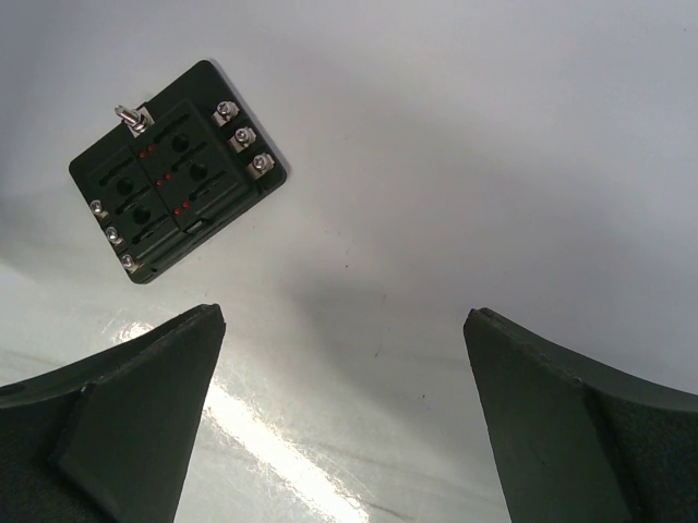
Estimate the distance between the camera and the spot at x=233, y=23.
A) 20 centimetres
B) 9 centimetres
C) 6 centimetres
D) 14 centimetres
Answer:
A) 20 centimetres
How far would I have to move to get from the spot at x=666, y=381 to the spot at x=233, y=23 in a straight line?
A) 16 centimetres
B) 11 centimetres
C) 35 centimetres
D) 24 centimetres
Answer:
D) 24 centimetres
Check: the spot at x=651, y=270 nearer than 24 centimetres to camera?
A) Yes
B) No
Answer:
A) Yes
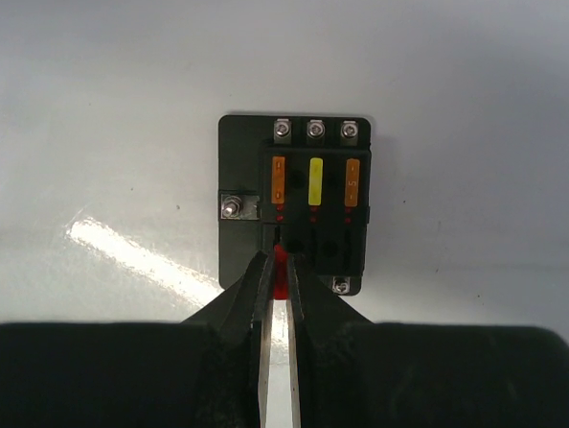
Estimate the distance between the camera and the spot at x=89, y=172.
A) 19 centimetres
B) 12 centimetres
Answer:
A) 19 centimetres
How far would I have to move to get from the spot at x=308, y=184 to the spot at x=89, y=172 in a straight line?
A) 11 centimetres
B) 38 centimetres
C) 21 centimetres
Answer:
A) 11 centimetres
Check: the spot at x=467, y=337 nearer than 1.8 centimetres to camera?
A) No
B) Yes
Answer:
A) No
